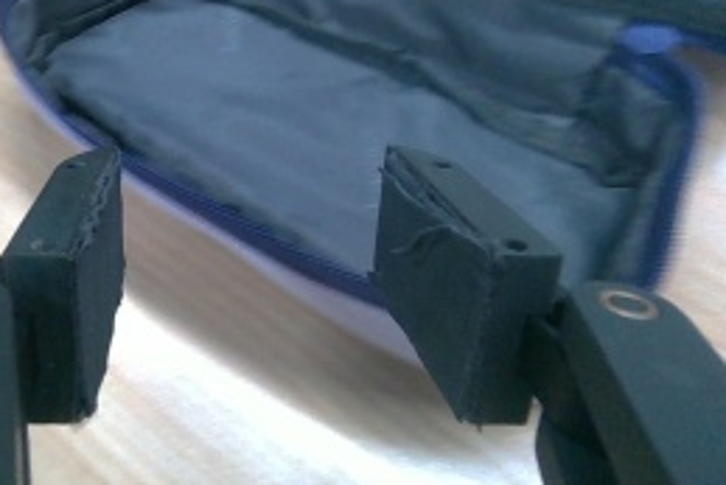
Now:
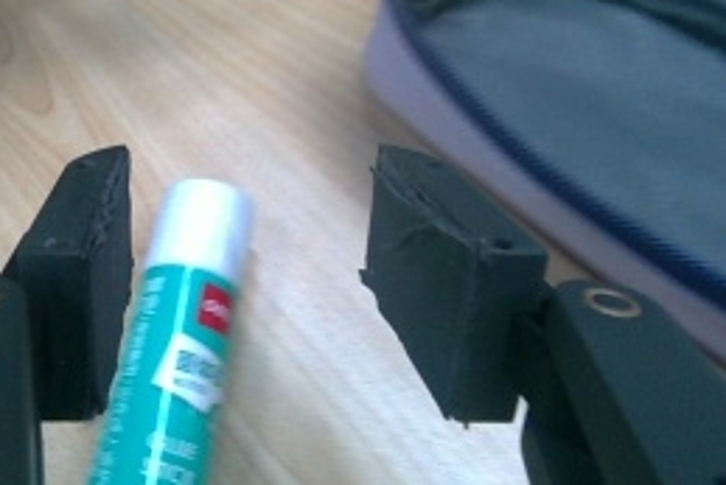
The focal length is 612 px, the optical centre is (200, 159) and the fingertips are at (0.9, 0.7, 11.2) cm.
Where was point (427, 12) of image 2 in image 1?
[74, 28]
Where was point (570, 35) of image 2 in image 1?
[185, 30]
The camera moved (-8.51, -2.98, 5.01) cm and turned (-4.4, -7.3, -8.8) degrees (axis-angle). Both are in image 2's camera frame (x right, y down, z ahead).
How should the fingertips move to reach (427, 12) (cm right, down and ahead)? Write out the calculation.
Match in image 1: (74, 28)
Lens distortion: small
With the camera's turn undone = (74, 28) rotated by (4.4, 7.3, 8.8) degrees = (177, -31)
Shift in x = 177 - 427 = -250 px
Pixels from centre = 177 - 200 = -23 px
Depth = (focal length × move right - pixels from centre × move ahead) / shift = (612 × (-8.51) - (-23) × 5.01) / (-250) = (-5208.12 - (-115.23)) / (-250) = -5092.89 / (-250) = 20.4 cm
Right of the camera = (x - centre x) × depth / focal length = (427 - 200) × 20.4 / 612 = 7.6 cm
Down from the camera = (y - centre y) × depth / focal length = (12 - 159) × 20.4 / 612 = -4.9 cm
Offset = (right, down, depth) - fingertips = (7.6, -4.9, 20.4) - (0.9, 0.7, 11.2) = (6.7, -5.6, 9.2) cm
If I closed now, would that point be between the fingertips? no
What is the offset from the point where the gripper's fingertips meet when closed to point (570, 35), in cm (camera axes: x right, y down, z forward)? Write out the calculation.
Match in image 1: (185, 30)
Lens distortion: small
With the camera's turn undone = (185, 30) rotated by (4.4, 7.3, 8.8) degrees = (288, -16)
Shift in x = 288 - 570 = -282 px
Pixels from centre = 288 - 200 = 88 px
Depth = (focal length × move right - pixels from centre × move ahead) / shift = (612 × (-8.51) - 88 × 5.01) / (-282) = (-5208.12 - 440.88) / (-282) = -5649 / (-282) = 20.0 cm
Right of the camera = (x - centre x) × depth / focal length = (570 - 200) × 20.0 / 612 = 12.1 cm
Down from the camera = (y - centre y) × depth / focal length = (35 - 159) × 20.0 / 612 = -4.1 cm
Offset = (right, down, depth) - fingertips = (12.1, -4.1, 20.0) - (0.9, 0.7, 11.2) = (11.2, -4.8, 8.8) cm
If I closed now, would that point be between the fingertips? no
